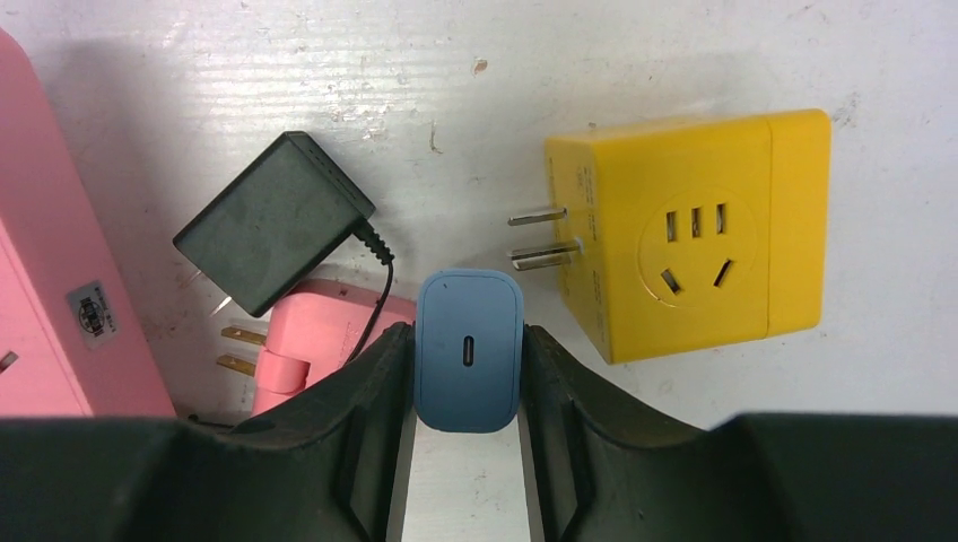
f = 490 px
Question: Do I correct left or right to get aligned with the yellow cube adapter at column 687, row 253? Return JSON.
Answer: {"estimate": "right"}

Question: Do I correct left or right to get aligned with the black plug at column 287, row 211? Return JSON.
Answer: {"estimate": "left"}

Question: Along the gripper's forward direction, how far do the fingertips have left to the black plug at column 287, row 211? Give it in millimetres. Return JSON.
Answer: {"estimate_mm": 24}

